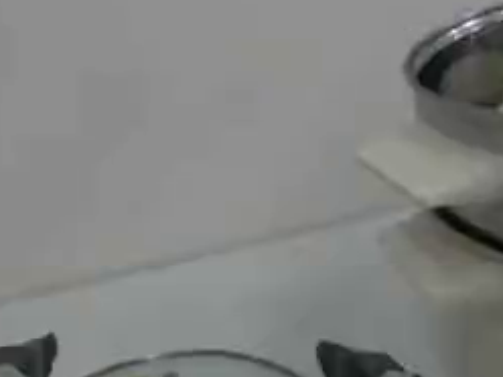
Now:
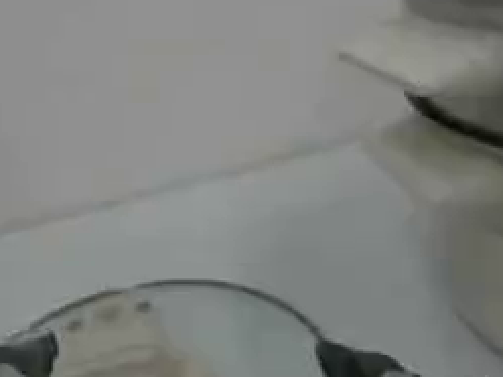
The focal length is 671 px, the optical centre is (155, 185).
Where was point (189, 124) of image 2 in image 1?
[210, 194]
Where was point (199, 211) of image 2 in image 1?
[219, 280]
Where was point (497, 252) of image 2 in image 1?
out of view
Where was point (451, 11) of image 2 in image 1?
[459, 127]
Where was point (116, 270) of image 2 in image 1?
[139, 337]
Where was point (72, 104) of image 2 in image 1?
[98, 173]
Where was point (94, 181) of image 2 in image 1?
[117, 246]
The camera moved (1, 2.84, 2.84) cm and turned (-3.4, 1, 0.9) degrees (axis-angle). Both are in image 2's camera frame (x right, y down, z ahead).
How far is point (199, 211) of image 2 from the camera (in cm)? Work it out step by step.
In image 1: (219, 280)
Lens distortion: small
Without the rotation = (219, 280) rotated by (3.4, -1, -0.9) degrees = (208, 239)
Shift in y = 239 - 211 = 28 px
Pixels from centre = 239 - 185 = 54 px
Depth = (focal length * move down - pixels from centre * move ahead) / shift = (671 * 2.84 - 54 * 2.84) / 28 = (1905.64 - 153.36) / 28 = 1752.28 / 28 = 62.6 cm
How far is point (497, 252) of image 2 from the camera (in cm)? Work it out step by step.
In image 1: out of view, so can't triangulate
Depth by eye ≈ 34.8 cm
